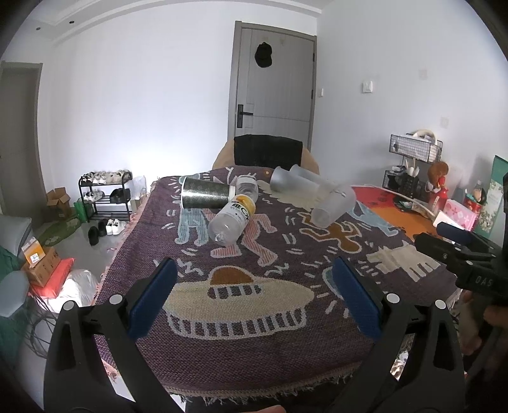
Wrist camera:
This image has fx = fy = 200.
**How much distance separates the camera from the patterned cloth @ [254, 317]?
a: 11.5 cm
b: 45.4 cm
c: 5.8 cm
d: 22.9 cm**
d

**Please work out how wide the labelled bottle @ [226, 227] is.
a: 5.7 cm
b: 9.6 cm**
a

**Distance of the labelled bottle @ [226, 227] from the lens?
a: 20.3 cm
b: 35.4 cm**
b

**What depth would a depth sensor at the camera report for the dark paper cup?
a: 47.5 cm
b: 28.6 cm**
a

